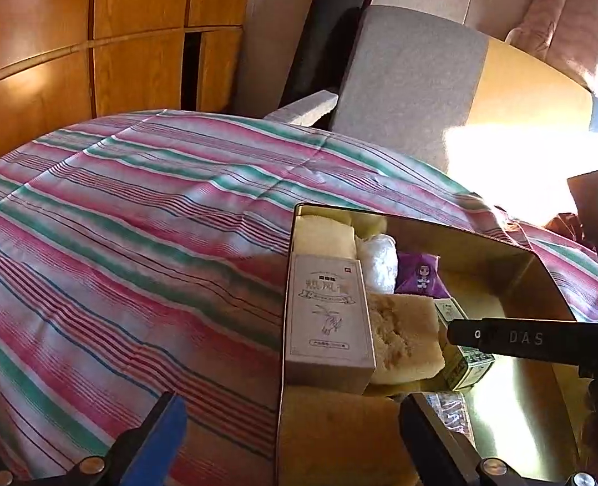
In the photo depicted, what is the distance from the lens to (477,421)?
0.678ft

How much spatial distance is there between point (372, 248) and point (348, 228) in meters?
0.029

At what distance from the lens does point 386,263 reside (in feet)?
0.928

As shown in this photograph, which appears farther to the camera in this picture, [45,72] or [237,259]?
[45,72]

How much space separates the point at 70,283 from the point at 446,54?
1042mm

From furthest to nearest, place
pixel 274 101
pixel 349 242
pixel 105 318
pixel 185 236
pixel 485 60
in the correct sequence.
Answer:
pixel 274 101 → pixel 485 60 → pixel 185 236 → pixel 349 242 → pixel 105 318

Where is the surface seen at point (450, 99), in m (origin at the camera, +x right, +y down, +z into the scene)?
(0.435, -0.435, 0.866)

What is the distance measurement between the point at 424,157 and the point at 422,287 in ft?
2.573

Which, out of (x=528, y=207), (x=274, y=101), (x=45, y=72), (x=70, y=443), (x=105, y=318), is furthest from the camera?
(x=274, y=101)

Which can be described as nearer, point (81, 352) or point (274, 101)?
point (81, 352)

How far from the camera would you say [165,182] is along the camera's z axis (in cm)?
40.4

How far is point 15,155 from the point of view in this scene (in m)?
0.455

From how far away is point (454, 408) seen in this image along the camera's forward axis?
188 millimetres

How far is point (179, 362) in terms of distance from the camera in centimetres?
21.3

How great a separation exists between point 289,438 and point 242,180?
1.117 ft

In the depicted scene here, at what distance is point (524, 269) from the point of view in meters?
0.327

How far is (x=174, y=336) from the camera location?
0.754 ft

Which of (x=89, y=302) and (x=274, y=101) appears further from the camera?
(x=274, y=101)

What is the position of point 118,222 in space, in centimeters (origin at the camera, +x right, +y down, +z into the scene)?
(-19.0, -2.8, 32.6)

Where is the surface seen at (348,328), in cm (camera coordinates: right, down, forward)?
(2.9, 4.9, 19.4)

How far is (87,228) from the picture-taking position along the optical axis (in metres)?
0.313

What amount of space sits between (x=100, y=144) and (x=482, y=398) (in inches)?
24.37

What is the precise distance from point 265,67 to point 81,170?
1.044m
